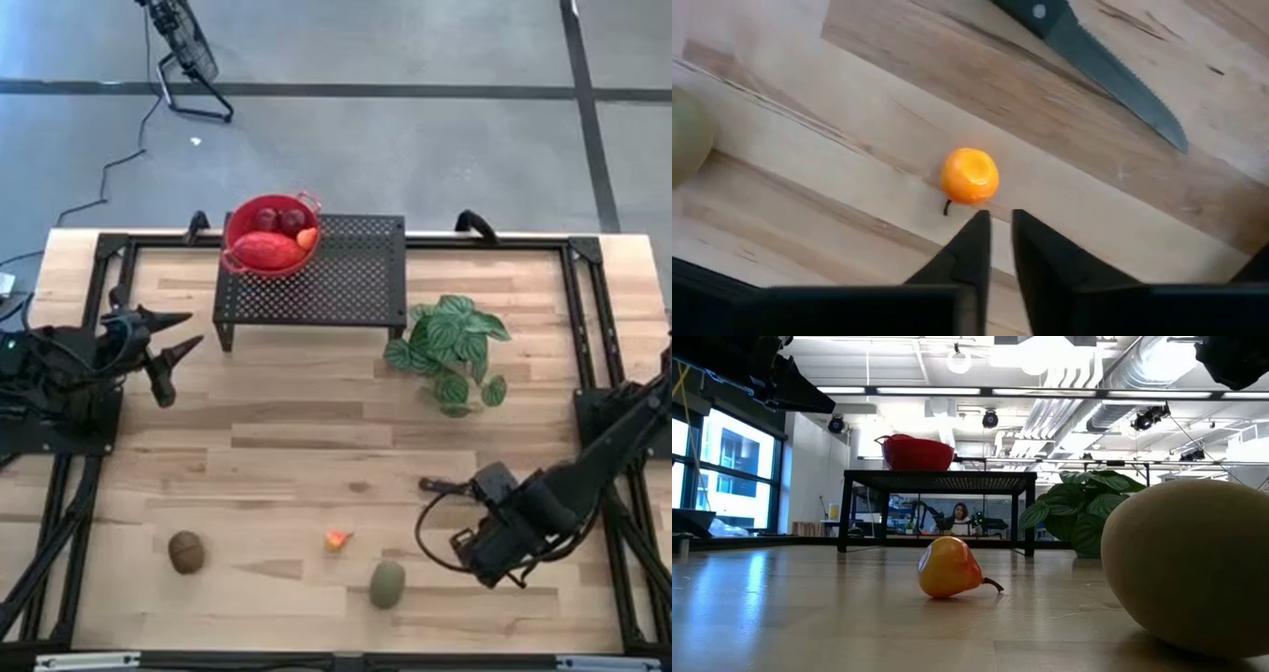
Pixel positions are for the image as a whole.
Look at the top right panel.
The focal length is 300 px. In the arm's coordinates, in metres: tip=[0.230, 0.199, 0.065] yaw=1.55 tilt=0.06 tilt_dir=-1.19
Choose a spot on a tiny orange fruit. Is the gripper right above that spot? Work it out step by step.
Tiny orange fruit: pixel (971, 175)
Spot straight below the gripper: (1002, 152)
Error right in the image ≈ -0.017 m
Error up in the image ≈ -0.004 m
Image right, in the arm's axes = (cos(yaw), sin(yaw)) = (cos(1.55), sin(1.55)) = (0.021, 1.000)
Image up, in the arm's axes = (-sin(yaw), cos(yaw)) = (-1.000, 0.021)
Move = error right · image right + error up · image up = -0.017 · (0.021, 1.000) + (-0.004) · (-1.000, 0.021) = (0.004, -0.017) m
New position = tip + move = (0.230, 0.199) + (0.004, -0.017) = (0.234, 0.182) m
Length of the move = √(0.004² + (-0.017)²) = 0.017 m
Lined up (within 0.02 m)? 0.017 < 0.02, so yes
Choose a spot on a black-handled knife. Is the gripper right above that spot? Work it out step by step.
Black-handled knife: pixel (1093, 56)
Spot straight below the gripper: (1002, 152)
Error right in the image ≈ 0.044 m
Error up in the image ≈ 0.053 m
Image right, in the arm's axes = (cos(yaw), sin(yaw)) = (cos(1.55), sin(1.55)) = (0.021, 1.000)
Image up, in the arm's axes = (-sin(yaw), cos(yaw)) = (-1.000, 0.021)
Move = error right · image right + error up · image up = 0.044 · (0.021, 1.000) + 0.053 · (-1.000, 0.021) = (-0.052, 0.045) m
New position = tip + move = (0.230, 0.199) + (-0.052, 0.045) = (0.178, 0.244) m
Length of the move = √((-0.052)² + 0.045²) = 0.069 m
Lined up (within 0.02 m)? 0.069 ≥ 0.02, so no
